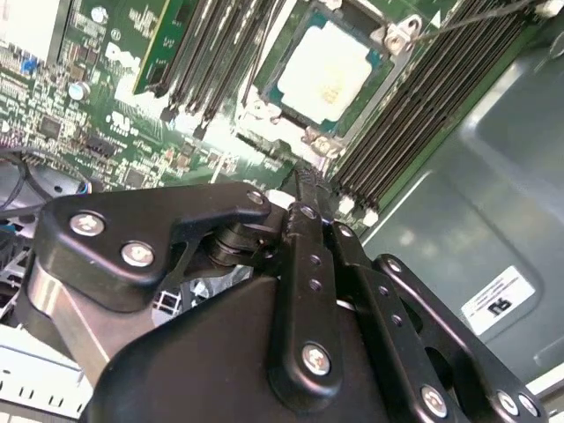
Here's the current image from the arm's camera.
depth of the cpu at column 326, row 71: 19 centimeters
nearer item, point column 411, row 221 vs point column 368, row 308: Point column 368, row 308
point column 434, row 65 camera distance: 20 centimeters
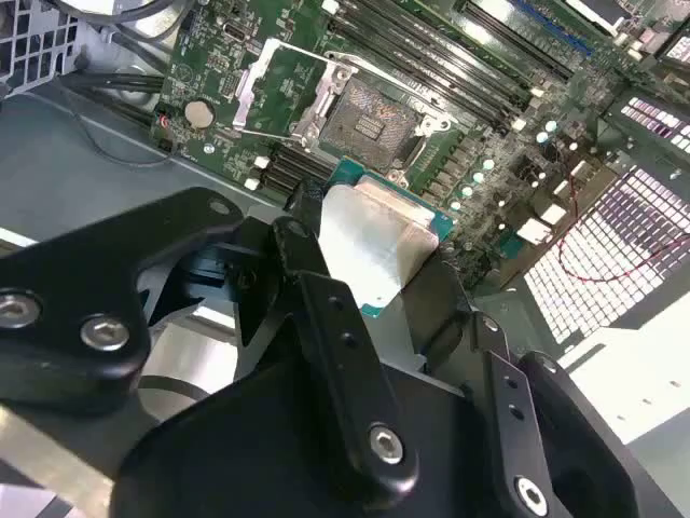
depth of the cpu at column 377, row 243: 15 centimeters
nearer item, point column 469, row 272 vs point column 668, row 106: Point column 668, row 106
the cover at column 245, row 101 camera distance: 26 centimeters
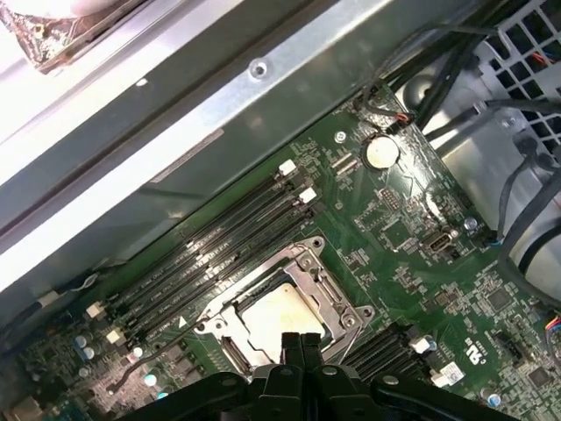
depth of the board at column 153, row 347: 23 centimeters
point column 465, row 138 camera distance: 24 centimeters
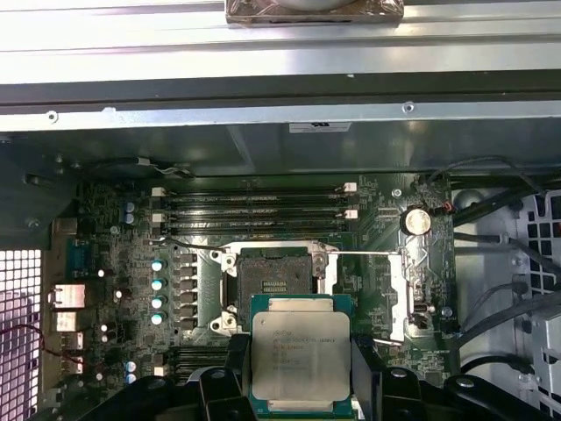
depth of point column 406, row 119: 13 centimeters
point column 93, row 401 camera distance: 27 centimeters
